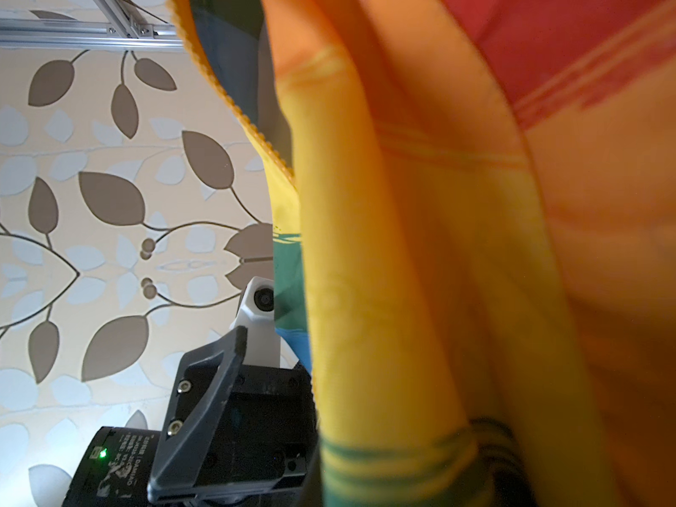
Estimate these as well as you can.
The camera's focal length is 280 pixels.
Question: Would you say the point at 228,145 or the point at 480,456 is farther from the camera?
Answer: the point at 228,145

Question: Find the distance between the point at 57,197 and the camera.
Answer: approx. 608 millimeters

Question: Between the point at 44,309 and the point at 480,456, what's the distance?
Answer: approx. 814 millimeters

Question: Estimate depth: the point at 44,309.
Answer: approx. 593 millimeters

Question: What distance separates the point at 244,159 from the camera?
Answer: approx. 653 millimeters

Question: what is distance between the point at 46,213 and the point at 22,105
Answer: approx. 220 millimeters

